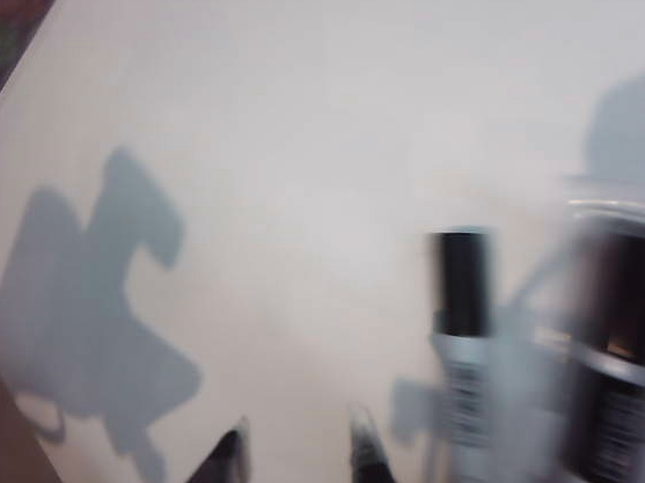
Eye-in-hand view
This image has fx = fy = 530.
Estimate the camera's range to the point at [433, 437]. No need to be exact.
Around 0.18 meters
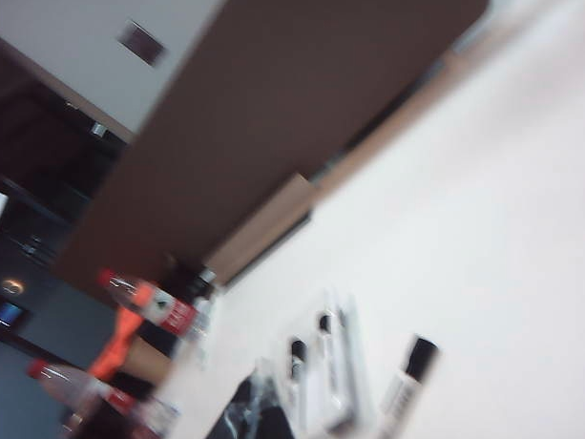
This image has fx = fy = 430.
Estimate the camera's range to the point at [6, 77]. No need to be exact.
Around 3.16 meters
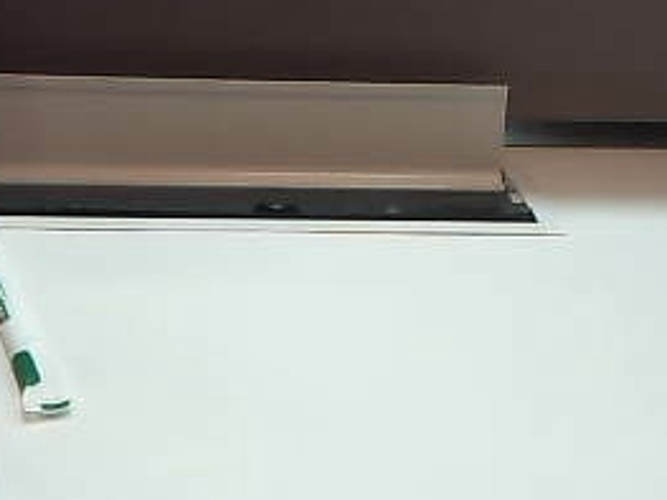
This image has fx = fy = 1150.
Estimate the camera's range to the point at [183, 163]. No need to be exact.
Around 0.73 meters
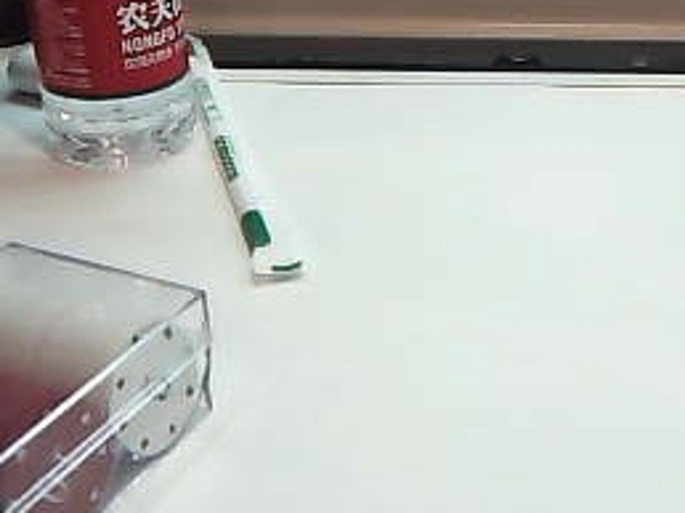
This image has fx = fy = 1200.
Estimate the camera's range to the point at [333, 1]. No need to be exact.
Around 0.73 meters
